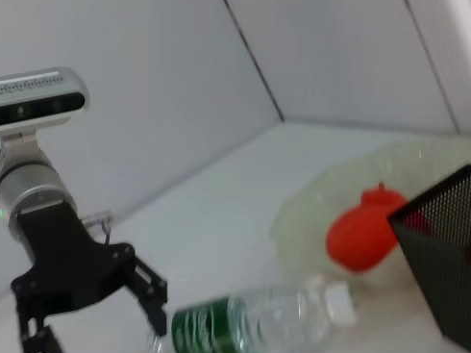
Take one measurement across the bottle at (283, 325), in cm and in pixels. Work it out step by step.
Actual size ~ 17.2 cm
Edges: (152, 342), (356, 317)
Size in the image = sqrt((356 - 152)**2 + (342 - 317)**2) = 206 px
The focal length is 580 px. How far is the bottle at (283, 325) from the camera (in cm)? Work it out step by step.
Depth = focal length * actual size / size in the image = 580 * 17.2 / 206 = 48.4 cm
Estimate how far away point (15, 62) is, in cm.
90.3
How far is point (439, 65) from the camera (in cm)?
65.2
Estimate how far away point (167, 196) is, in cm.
97.7
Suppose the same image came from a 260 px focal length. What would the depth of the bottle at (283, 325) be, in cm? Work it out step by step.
Depth = focal length * actual size / size in the image = 260 * 17.2 / 206 = 21.7 cm
